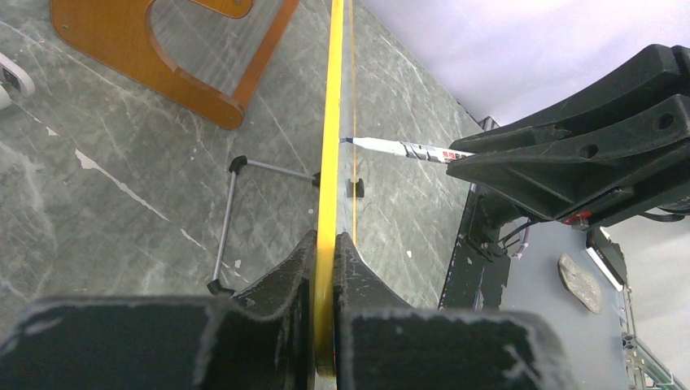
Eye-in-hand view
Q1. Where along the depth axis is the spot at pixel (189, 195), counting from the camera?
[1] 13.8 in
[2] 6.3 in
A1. [1] 13.8 in

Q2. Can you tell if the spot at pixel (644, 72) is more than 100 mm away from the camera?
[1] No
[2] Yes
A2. [2] Yes

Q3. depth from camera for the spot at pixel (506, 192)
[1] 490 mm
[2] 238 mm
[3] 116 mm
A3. [2] 238 mm

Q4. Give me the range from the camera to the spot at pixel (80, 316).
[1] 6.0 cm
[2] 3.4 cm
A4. [2] 3.4 cm

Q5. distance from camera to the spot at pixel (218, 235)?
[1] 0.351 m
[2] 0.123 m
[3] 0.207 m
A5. [1] 0.351 m

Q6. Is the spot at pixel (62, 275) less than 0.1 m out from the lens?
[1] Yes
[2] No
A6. [2] No

